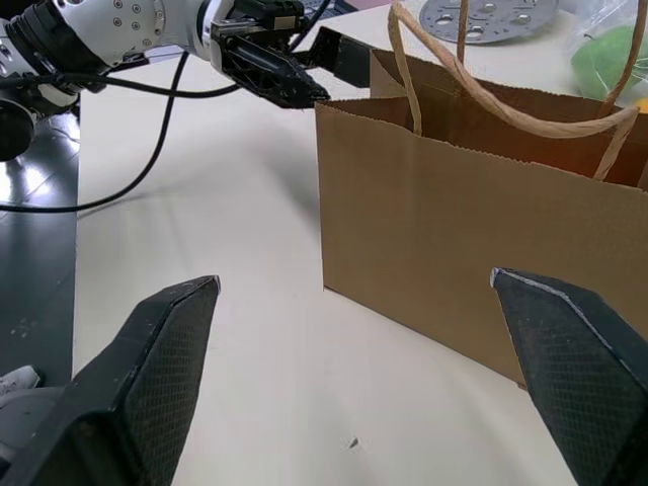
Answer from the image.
Weighing pixel [596, 299] against pixel [377, 229] for camera distance, the nearer is pixel [596, 299].
Weighing pixel [344, 386] against pixel [321, 120] for camera distance, the nearer is pixel [321, 120].
Weighing pixel [171, 344] against pixel [255, 20] for camera distance, the nearer is pixel [171, 344].
The distance between the camera and pixel [365, 311] comes out to 11.7 inches.
The distance separating pixel [377, 229] and pixel [255, 20] is roughly 6.3 inches.
The direct distance between pixel [365, 311] and pixel [171, 344] works out to 9.3 inches.
